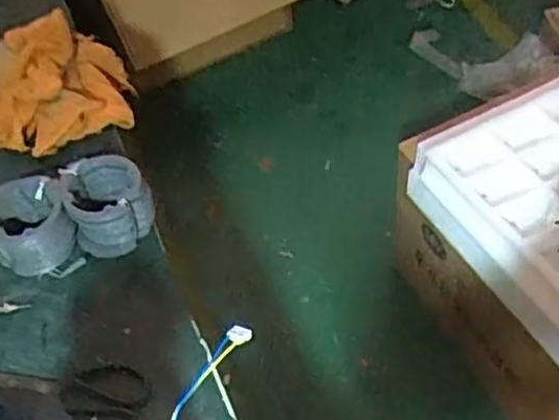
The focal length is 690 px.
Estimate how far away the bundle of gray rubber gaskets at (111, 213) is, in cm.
88.8
